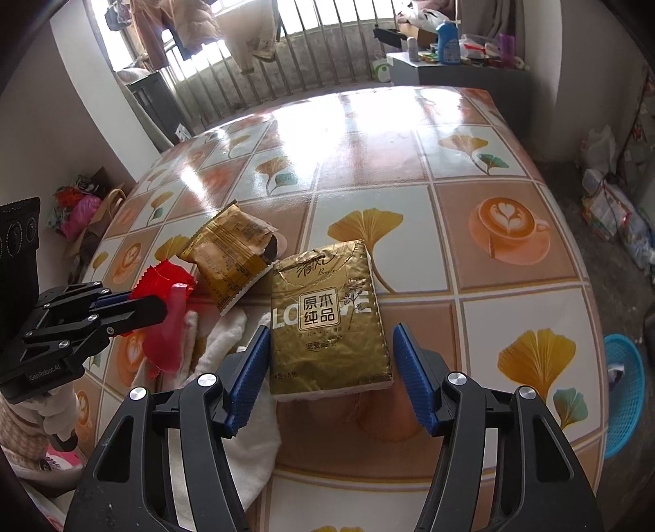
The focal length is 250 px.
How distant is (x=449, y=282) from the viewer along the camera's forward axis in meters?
0.133

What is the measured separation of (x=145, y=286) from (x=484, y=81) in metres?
1.114

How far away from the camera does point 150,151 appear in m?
1.009

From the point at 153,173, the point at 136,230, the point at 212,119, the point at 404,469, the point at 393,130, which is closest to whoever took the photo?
the point at 404,469

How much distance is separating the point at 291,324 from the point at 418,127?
0.240 metres

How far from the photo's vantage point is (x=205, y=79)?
5.109 ft

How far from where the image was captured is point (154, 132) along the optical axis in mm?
1004

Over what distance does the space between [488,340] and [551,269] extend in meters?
0.068

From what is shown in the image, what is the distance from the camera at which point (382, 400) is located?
10.8 cm

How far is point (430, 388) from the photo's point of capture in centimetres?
7.1

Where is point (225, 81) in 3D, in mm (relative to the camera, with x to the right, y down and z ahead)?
(-988, -1677, 1613)

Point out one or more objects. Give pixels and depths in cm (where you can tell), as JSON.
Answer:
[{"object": "blue basket", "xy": [624, 393]}, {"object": "gold tissue pack", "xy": [330, 317], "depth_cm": 10.7}, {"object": "table", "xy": [512, 287], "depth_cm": 12.0}, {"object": "white glove", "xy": [229, 340], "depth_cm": 13.3}, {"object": "torn gold snack bag", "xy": [231, 256], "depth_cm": 15.5}]

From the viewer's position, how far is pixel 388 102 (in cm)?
28.1

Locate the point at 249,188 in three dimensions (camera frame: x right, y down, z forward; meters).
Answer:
(-0.086, -0.080, 0.231)

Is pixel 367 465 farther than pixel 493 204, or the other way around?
pixel 493 204

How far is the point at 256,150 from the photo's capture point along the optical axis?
0.916ft

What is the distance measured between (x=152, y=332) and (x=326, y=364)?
11.8 cm

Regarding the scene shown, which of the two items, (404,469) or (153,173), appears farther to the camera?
(153,173)
